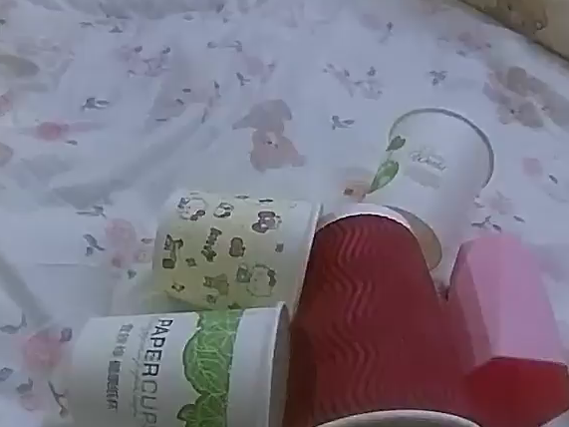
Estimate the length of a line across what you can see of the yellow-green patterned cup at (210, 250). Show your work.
Real span ≈ 7.0 cm
Edge pixels: (155, 247), (308, 257)
Span in pixels = √((308 − 155)² + (257 − 247)²) = 153 px
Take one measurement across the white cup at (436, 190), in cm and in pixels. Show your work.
Real span ≈ 6.1 cm
Edge pixels: (379, 162), (474, 210)
Span in pixels = √((474 − 379)² + (210 − 162)²) = 106 px
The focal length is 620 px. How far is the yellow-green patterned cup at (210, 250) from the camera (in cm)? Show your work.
Distance = focal length × real span / span in pixels = 620 × 7.0 / 153 = 28.4 cm
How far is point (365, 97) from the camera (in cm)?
46.0
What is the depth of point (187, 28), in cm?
49.4
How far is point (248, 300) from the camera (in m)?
0.271
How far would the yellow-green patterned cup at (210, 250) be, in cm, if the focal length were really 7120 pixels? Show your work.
Distance = focal length × real span / span in pixels = 7120 × 7.0 / 153 = 325.8 cm
